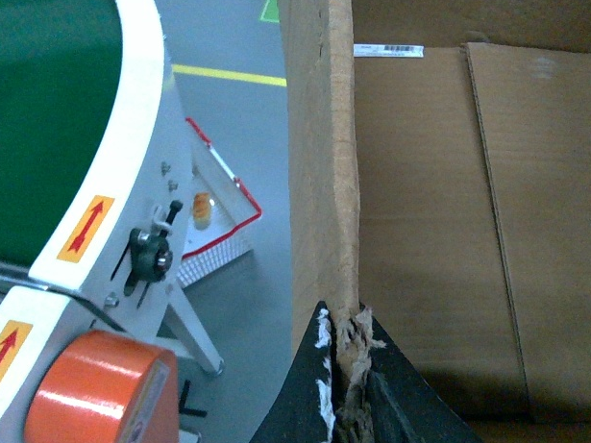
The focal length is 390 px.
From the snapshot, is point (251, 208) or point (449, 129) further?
point (251, 208)

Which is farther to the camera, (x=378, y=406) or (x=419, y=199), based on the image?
(x=419, y=199)

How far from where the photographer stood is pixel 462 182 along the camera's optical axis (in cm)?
29.1

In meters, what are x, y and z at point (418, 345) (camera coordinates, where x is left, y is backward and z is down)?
(-0.080, -0.249, 0.081)

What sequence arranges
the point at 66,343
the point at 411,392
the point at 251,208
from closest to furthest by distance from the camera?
1. the point at 411,392
2. the point at 66,343
3. the point at 251,208

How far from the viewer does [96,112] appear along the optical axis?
0.554 metres

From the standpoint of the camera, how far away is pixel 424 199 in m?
0.285

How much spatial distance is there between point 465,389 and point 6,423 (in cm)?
35.3

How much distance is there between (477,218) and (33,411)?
0.394 meters

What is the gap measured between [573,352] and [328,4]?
27.4 centimetres

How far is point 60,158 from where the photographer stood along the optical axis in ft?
1.667

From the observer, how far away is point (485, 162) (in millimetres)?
297

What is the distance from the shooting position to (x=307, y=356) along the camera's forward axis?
0.073 meters

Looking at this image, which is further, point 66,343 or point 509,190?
point 66,343

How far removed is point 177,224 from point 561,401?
497 mm

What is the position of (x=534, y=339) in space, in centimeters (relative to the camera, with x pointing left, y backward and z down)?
(-16.0, -25.2, 7.9)

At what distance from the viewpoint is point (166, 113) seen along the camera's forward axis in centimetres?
56.4

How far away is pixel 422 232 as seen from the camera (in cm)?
27.6

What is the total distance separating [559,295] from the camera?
263 millimetres

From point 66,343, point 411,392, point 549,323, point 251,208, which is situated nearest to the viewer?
point 411,392

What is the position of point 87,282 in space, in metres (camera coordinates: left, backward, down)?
(0.205, -0.387, 0.060)

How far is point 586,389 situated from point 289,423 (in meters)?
0.273

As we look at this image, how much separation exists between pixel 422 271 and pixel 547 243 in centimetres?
9.7
